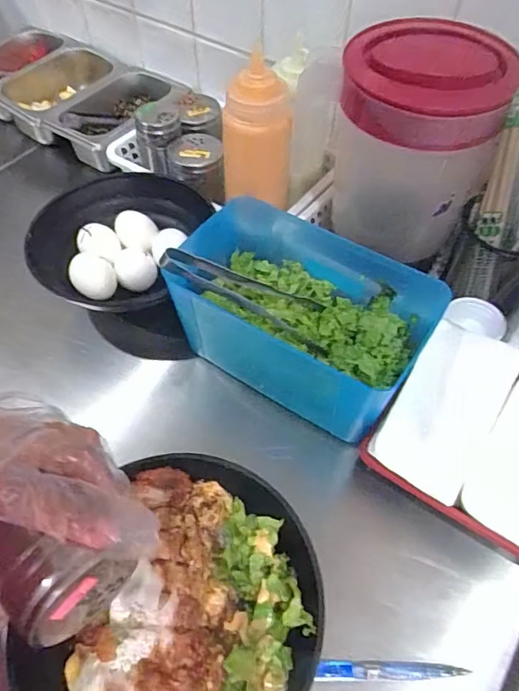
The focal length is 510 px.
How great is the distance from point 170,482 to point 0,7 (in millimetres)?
832

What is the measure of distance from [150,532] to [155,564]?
0.330 feet

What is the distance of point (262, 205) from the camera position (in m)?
0.449

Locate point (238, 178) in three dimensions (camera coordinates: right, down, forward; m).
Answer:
(-0.021, -0.166, 0.505)

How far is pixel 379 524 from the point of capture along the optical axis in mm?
407

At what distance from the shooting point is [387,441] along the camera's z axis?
0.391m

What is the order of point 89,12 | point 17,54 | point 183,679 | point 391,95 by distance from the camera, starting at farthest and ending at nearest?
1. point 17,54
2. point 89,12
3. point 391,95
4. point 183,679

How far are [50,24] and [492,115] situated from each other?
26.51 inches

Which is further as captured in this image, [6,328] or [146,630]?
[6,328]

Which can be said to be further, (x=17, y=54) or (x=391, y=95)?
(x=17, y=54)

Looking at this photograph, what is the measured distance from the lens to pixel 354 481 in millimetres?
424

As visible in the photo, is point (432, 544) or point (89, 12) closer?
point (432, 544)

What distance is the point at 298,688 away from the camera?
0.288m

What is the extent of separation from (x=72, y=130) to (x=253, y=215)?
288 millimetres

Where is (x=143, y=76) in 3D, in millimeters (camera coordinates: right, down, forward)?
(-155, -361, 681)

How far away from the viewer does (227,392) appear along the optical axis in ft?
1.543

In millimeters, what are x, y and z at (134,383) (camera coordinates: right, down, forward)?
(-120, 36, 486)

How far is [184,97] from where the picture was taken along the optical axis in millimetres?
619

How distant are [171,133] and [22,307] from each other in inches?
9.83

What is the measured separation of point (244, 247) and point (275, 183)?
78 mm

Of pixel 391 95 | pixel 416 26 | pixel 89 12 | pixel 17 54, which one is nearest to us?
pixel 391 95

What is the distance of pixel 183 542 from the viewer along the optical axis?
330mm

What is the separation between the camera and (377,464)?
0.390m
